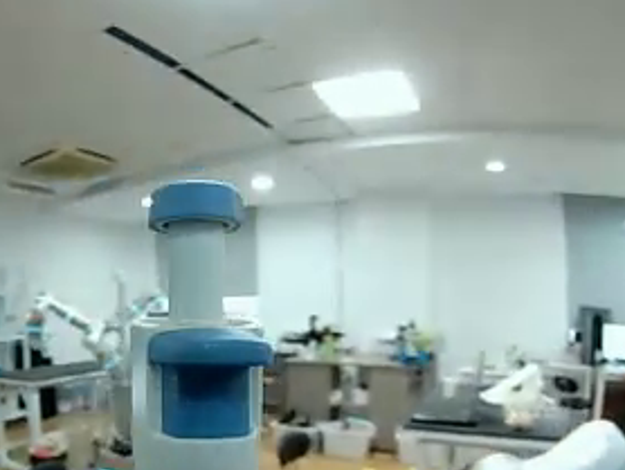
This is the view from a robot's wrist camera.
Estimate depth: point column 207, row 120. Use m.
Approximately 3.528 m.
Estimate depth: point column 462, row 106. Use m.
Approximately 3.341 m.
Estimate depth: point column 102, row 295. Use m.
Approximately 5.594 m.
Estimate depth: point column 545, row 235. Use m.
Approximately 4.921 m.
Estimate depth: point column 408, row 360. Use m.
Approximately 3.835 m.
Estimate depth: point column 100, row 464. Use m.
Approximately 2.486 m.
